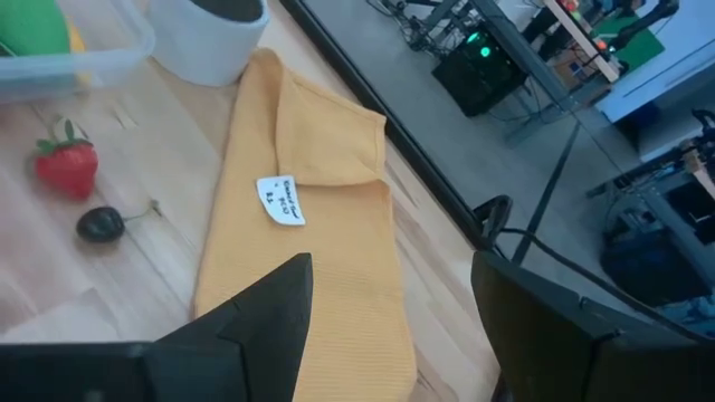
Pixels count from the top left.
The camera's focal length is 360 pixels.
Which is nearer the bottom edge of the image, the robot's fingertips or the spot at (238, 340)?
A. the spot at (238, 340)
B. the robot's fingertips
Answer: A
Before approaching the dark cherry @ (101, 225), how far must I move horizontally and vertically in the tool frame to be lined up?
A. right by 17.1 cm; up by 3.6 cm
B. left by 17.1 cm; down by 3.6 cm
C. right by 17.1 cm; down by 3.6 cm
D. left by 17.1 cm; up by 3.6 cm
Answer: B
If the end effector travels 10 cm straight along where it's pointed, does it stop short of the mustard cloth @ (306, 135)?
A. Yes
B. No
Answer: A
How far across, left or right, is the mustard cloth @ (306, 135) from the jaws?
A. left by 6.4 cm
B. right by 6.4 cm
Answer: A
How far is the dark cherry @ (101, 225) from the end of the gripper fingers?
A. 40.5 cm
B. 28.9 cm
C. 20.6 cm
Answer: C
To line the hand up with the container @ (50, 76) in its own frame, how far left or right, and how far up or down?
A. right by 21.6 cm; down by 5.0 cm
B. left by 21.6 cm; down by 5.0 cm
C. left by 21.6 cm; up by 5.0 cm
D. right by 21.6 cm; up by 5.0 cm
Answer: C
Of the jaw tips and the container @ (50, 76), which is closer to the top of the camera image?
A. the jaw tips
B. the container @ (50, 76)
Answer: B
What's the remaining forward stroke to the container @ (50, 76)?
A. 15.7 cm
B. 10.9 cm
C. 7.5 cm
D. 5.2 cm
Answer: A
